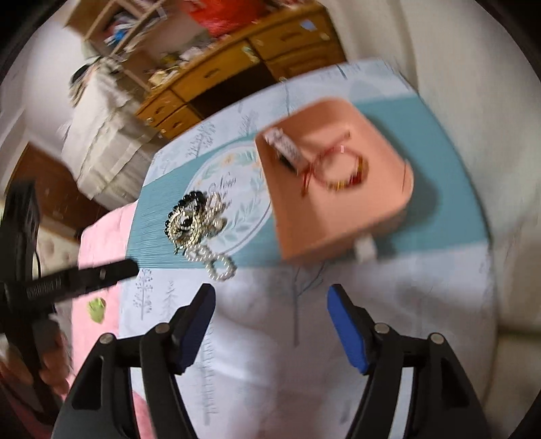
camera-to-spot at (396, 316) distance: 5.9 inches.
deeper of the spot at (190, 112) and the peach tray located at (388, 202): The spot at (190, 112).
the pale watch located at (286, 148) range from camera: 8.3 inches.
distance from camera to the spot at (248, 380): 7.6 inches.
